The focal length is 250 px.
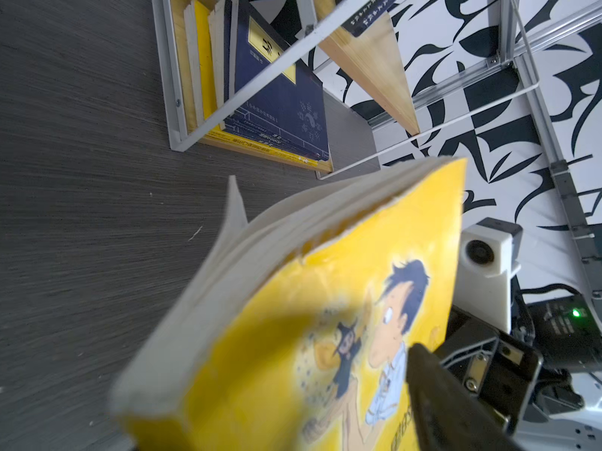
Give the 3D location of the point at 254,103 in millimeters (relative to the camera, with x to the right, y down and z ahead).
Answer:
(-51, -133, 294)

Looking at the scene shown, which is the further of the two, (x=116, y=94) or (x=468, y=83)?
(x=468, y=83)

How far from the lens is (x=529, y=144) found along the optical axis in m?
0.63

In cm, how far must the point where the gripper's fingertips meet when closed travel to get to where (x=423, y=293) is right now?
6.3

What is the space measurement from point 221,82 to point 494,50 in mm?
785

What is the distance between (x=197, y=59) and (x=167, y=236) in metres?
0.18

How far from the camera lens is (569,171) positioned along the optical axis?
1.898 ft

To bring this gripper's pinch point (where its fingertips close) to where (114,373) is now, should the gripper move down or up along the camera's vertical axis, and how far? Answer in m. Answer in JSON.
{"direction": "down", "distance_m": 0.062}

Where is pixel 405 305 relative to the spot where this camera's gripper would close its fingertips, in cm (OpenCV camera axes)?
(4.1, -1.2, 2.0)

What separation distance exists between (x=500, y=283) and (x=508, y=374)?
0.217 ft

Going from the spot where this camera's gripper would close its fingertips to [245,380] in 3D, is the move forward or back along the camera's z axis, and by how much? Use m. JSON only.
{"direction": "back", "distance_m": 0.026}

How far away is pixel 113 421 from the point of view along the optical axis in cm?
21.3

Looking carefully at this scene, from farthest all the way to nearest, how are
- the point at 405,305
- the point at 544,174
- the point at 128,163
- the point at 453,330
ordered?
1. the point at 544,174
2. the point at 128,163
3. the point at 453,330
4. the point at 405,305

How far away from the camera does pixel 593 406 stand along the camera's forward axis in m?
0.26

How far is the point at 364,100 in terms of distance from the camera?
30.56 inches

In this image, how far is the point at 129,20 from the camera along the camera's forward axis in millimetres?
285

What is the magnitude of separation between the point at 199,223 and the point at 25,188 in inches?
5.15

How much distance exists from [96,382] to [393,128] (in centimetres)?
93.3

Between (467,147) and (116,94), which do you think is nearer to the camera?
(116,94)

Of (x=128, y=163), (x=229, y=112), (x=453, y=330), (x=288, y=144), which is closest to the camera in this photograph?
(x=453, y=330)

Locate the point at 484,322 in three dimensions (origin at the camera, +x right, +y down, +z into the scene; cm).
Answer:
(14.6, 7.2, 19.0)

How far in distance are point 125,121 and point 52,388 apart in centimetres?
21.1

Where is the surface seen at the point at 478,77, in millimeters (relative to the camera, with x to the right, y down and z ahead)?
(535, -417, 698)

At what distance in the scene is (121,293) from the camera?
0.765ft

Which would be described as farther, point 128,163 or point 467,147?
point 467,147

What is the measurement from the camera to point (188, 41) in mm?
289

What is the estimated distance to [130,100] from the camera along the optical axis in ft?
0.89
